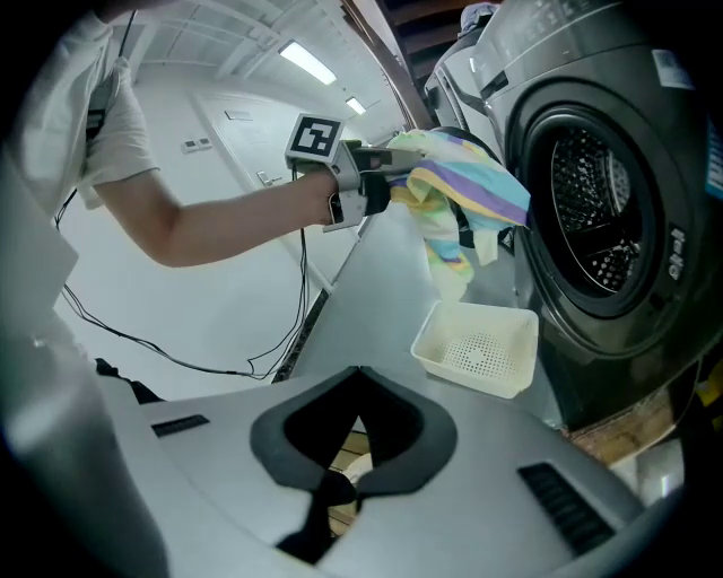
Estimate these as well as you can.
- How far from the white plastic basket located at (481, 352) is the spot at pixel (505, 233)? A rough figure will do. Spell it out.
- forty-three centimetres
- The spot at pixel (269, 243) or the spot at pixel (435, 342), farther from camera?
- the spot at pixel (269, 243)
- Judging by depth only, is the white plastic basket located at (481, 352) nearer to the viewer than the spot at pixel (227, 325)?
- yes
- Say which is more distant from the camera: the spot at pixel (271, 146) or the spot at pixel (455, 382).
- the spot at pixel (271, 146)
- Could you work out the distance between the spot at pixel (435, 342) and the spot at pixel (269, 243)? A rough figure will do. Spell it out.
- one hundred thirteen centimetres
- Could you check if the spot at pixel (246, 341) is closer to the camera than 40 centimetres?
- no
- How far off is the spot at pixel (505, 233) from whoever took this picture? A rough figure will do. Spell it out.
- forty-five centimetres
